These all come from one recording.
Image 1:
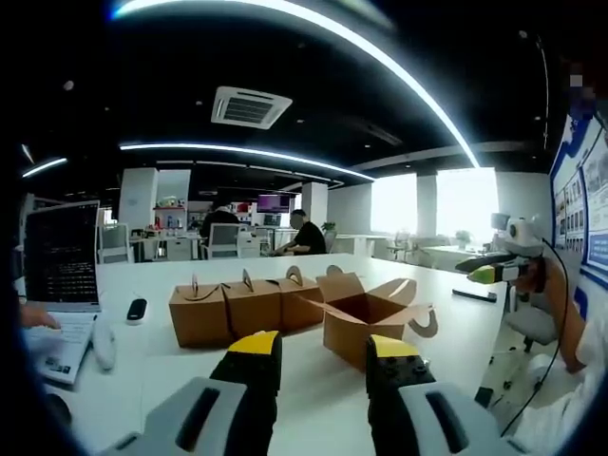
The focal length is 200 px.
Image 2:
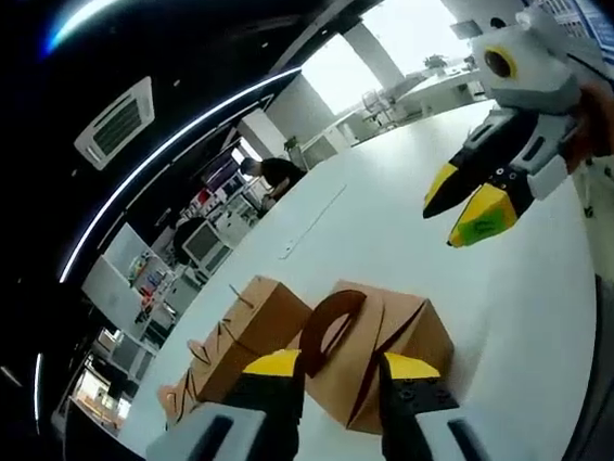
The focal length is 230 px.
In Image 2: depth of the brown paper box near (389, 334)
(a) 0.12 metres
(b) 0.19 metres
a
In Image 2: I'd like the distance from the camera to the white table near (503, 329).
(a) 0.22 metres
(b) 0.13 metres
b
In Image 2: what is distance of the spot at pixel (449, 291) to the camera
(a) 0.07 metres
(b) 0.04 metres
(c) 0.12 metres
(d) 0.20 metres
d
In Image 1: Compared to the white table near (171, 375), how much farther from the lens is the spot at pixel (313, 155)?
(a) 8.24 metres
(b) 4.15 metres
b
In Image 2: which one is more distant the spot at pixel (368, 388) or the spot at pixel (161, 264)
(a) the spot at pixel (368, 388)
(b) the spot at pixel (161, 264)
b
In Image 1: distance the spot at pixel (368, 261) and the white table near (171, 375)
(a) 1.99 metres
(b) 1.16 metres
b
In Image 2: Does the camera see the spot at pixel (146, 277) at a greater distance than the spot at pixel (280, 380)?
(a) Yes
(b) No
a
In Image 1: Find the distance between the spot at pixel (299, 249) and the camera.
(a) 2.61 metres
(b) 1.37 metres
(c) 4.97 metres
a
